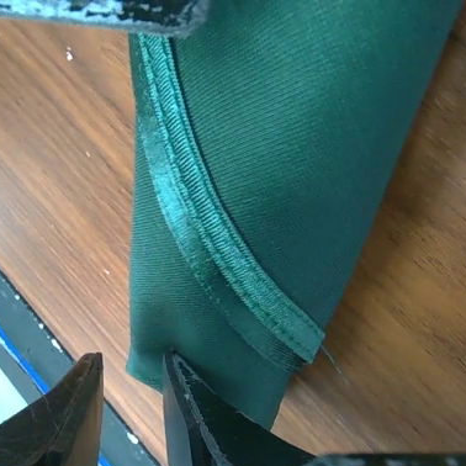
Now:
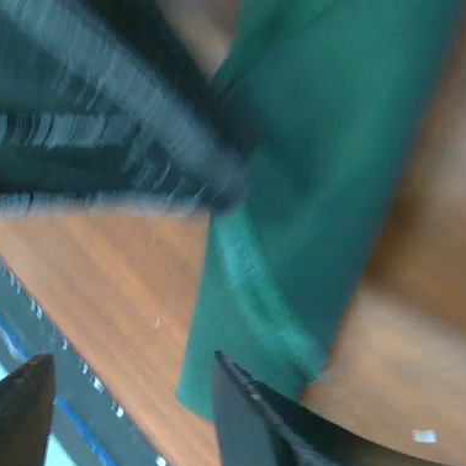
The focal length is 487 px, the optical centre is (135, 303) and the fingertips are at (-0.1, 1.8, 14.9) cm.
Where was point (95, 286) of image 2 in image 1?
[33, 223]
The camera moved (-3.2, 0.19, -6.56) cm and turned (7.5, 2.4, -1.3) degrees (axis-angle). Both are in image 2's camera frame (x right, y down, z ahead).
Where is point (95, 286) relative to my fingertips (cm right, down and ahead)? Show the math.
Match in image 1: (33, 223)
Lens distortion: small
With the camera's turn undone = (33, 223) rotated by (-7.5, -2.4, 1.3) degrees = (14, 284)
Shift in x = 14 - 95 = -81 px
Pixels from centre = 14 - 135 = -121 px
Depth = (focal length * move right - pixels from centre * move ahead) / shift = (487 * (-3.2) - (-121) * (-6.56)) / (-81) = (-1558.4 - 793.76) / (-81) = -2352.16 / (-81) = 29.0 cm
Right of the camera = (x - centre x) * depth / focal length = (95 - 135) * 29.0 / 487 = -2.4 cm
Down from the camera = (y - centre y) * depth / focal length = (286 - 303) * 29.0 / 487 = -1.0 cm
From the fingertips = (right, down, depth) - fingertips = (-2.4, -1.0, 29.0) - (-0.1, 1.8, 14.9) = (-2.3, -2.8, 14.1) cm
Would the fingertips close on that exact spot? no
